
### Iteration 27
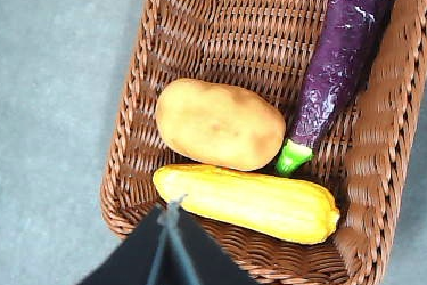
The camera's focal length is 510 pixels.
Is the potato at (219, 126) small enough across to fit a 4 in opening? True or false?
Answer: True.

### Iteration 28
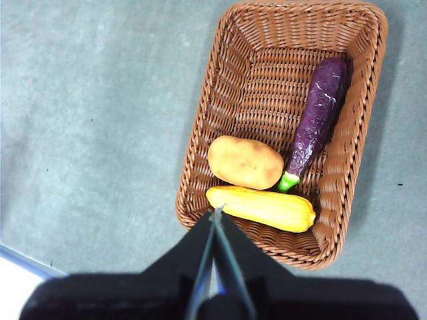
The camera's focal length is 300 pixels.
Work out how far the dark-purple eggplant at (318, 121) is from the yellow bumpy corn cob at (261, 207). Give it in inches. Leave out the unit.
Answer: 4.6
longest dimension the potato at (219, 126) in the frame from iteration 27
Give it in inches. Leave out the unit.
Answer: 3.6
